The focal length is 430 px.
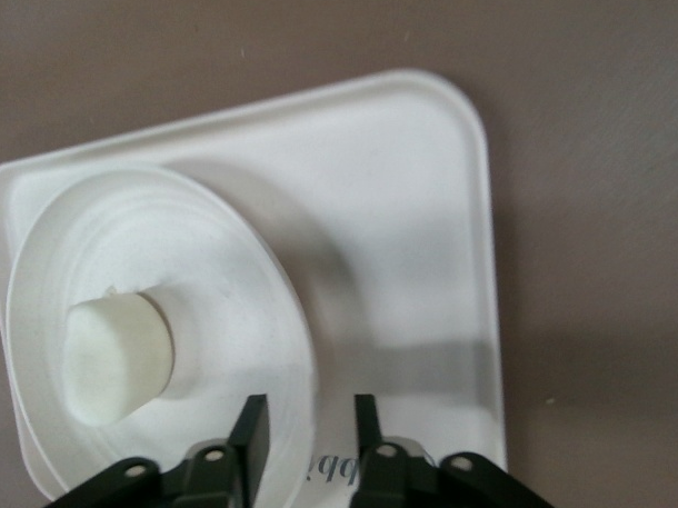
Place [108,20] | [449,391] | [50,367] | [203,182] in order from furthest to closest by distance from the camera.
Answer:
[50,367], [108,20], [203,182], [449,391]

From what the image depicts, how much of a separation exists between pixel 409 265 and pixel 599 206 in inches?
2.86

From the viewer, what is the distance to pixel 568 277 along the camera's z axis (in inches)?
6.34

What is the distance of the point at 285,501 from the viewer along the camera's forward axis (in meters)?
0.199

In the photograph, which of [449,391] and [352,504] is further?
[449,391]

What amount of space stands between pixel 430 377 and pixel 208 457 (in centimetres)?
9.9

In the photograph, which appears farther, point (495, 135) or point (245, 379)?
point (245, 379)

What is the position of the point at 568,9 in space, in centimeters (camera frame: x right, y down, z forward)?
(8.1, -8.7, 15.3)

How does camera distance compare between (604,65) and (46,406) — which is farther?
(46,406)

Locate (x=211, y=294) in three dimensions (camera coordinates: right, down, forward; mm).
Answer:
(-64, 20, 217)

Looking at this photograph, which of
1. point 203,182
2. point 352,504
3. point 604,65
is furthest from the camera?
point 203,182

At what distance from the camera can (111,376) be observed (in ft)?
0.665

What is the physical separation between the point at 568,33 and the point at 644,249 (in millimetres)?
81

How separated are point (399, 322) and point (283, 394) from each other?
0.070 m

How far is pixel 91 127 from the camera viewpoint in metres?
0.247

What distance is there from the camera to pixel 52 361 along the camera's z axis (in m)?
0.255

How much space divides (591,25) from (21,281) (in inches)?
11.96

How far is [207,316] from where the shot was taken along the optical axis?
220 millimetres

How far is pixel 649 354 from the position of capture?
153 millimetres

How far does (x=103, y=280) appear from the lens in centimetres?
24.3

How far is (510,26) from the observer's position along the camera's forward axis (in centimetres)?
16.0

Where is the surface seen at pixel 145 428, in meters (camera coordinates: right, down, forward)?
(-0.113, 0.101, 0.246)
